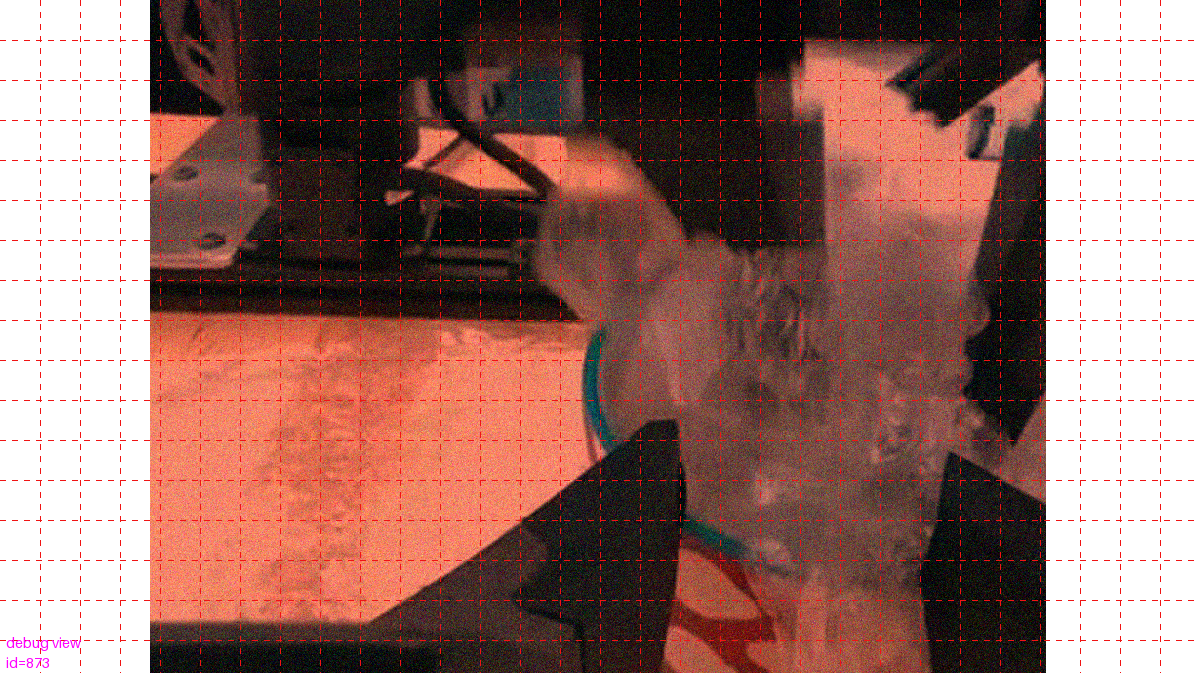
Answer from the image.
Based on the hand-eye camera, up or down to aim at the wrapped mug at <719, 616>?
down
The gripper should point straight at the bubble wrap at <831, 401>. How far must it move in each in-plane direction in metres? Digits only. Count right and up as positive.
[0.006, 0.009]
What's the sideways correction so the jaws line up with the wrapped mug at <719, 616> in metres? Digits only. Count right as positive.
-0.009
